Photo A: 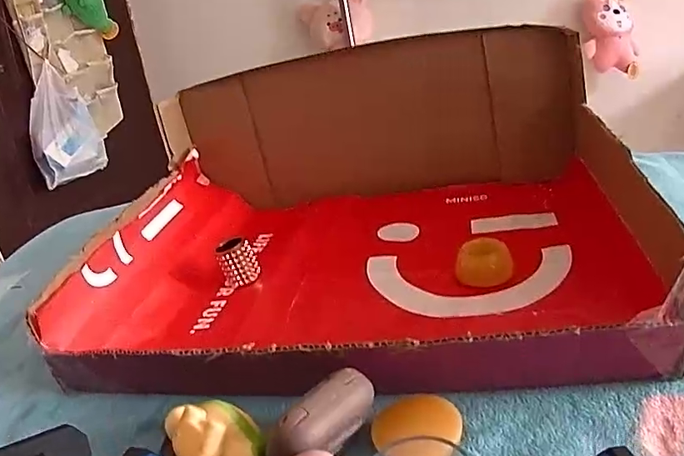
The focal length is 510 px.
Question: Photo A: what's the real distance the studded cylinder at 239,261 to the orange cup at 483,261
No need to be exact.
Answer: 168 mm

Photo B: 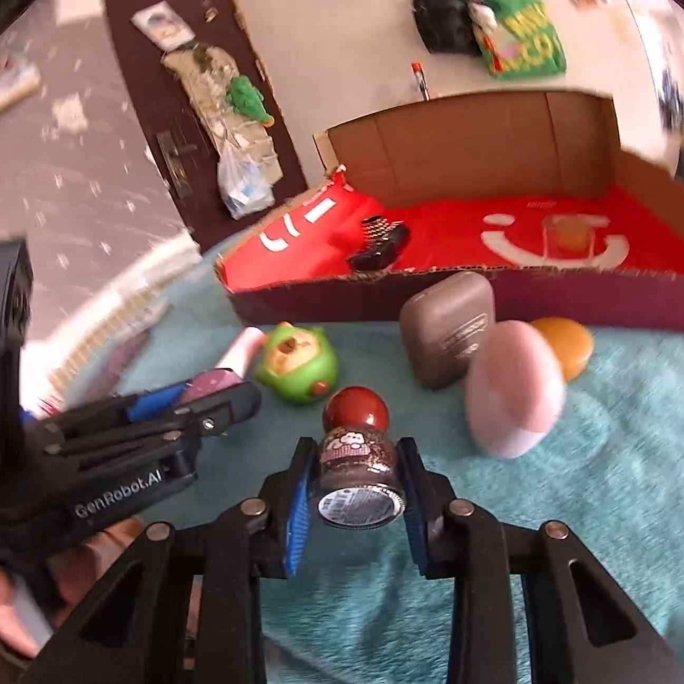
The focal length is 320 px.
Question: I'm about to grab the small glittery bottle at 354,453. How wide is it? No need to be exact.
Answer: 26 mm

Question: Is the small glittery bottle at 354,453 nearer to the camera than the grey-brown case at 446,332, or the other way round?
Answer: the small glittery bottle

